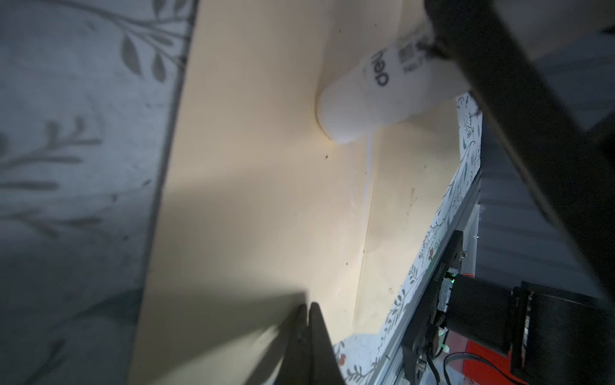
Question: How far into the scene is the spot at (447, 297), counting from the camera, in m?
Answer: 0.244 m.

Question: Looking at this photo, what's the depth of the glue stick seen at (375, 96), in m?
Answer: 0.071 m.

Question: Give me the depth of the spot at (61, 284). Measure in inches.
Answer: 1.7 in.

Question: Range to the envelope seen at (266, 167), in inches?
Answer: 2.9 in.

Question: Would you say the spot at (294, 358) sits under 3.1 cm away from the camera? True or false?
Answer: False.

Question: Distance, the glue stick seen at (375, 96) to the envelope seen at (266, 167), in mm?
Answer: 43 mm.

